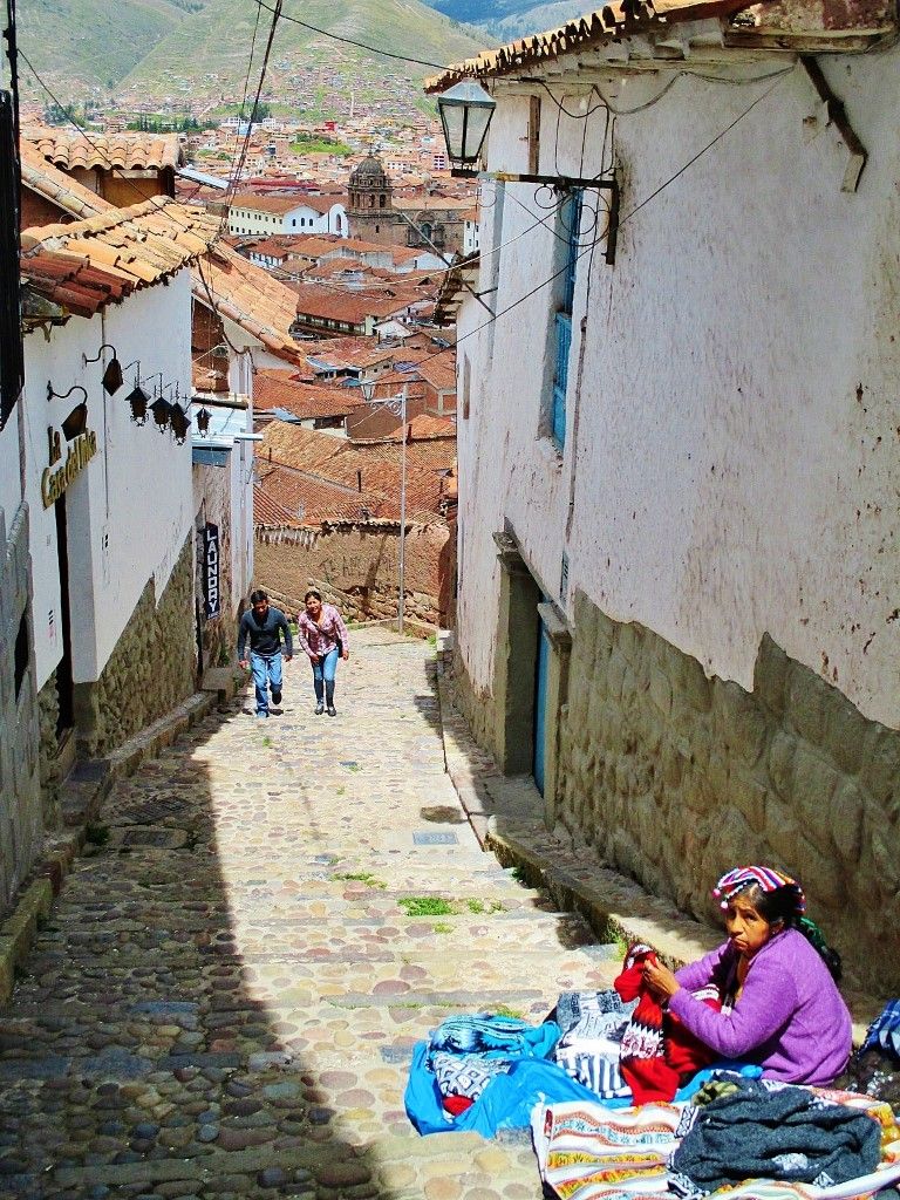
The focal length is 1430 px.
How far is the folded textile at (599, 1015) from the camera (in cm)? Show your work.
Opposite edges: (555, 1011), (631, 1016)
Actual size ~ 26.3 cm
Size in the image = sqrt((631 - 555)**2 + (1016 - 1011)**2) = 76 px
Depth = focal length * actual size / size in the image = 1430 * 26.3 / 76 = 494.9 cm
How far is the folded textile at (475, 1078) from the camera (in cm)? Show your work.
Opposite edges: (430, 1060), (512, 1061)
Actual size ~ 26.5 cm
Size in the image = sqrt((512 - 430)**2 + (1061 - 1060)**2) = 82 px
Depth = focal length * actual size / size in the image = 1430 * 26.5 / 82 = 462.1 cm
